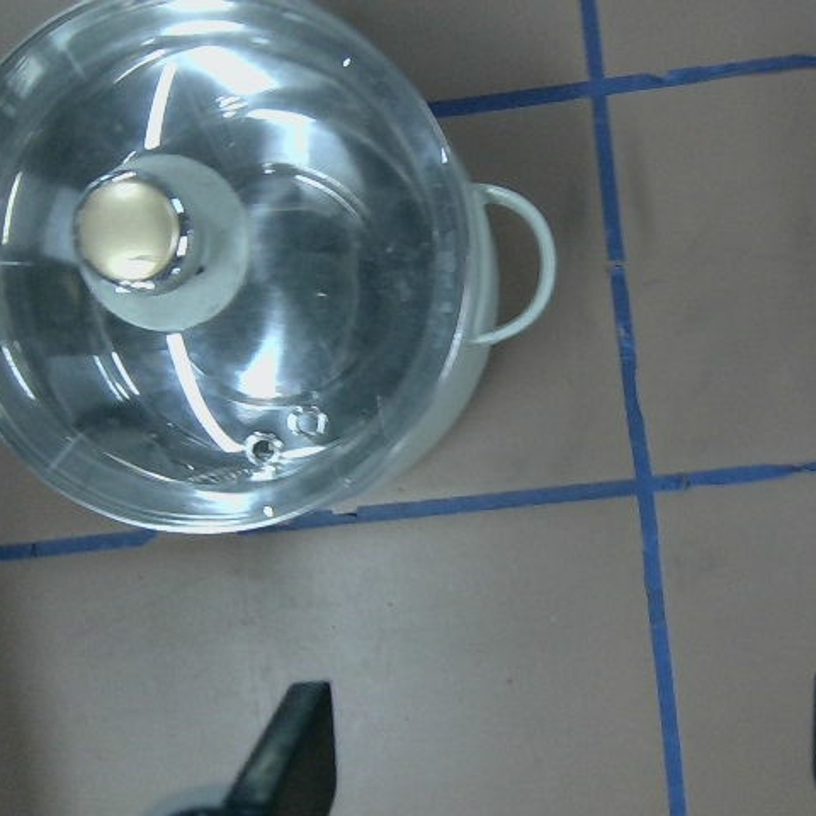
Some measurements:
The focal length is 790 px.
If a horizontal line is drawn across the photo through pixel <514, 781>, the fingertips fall above it.
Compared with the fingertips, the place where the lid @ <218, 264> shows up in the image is higher.
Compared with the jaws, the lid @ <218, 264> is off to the left.
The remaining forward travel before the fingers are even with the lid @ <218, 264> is 0.151 m.
